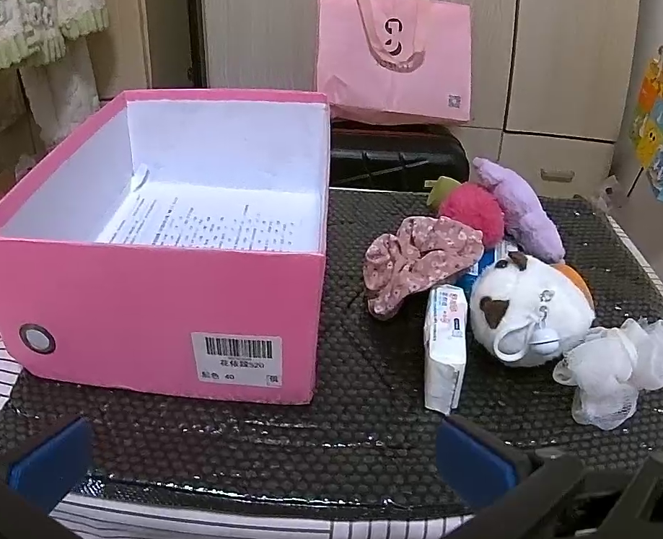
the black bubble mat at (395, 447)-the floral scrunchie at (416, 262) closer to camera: the black bubble mat
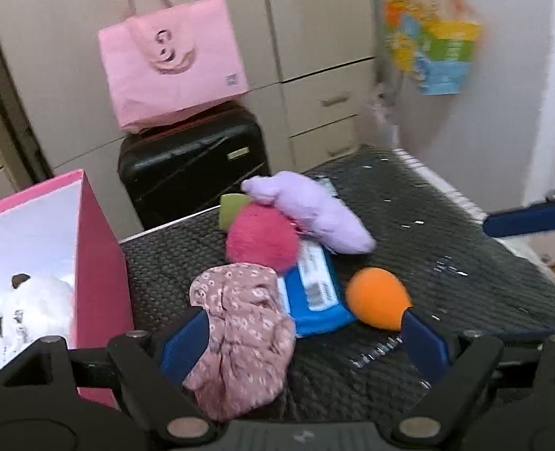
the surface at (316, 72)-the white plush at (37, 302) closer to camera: the white plush at (37, 302)
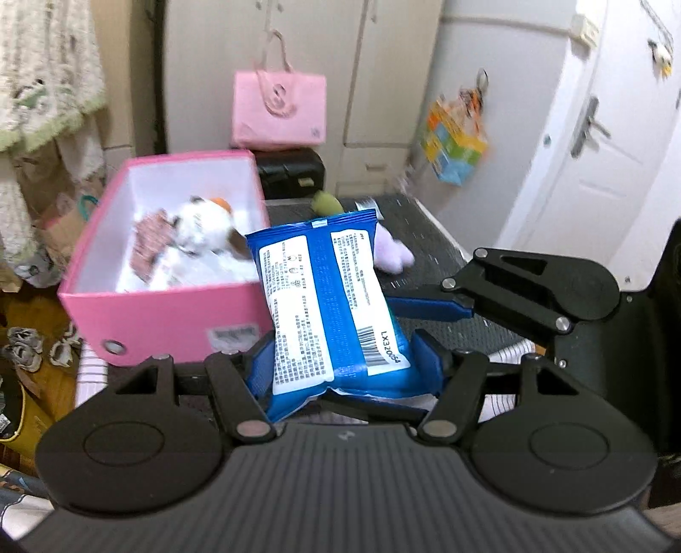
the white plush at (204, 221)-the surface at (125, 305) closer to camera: the surface at (125, 305)
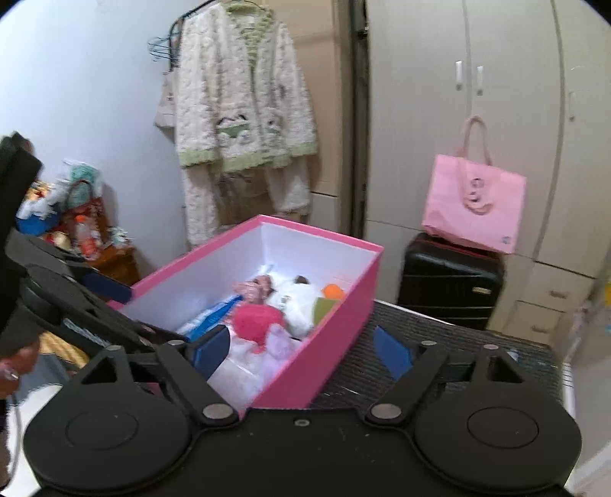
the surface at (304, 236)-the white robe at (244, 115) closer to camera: the surface at (304, 236)
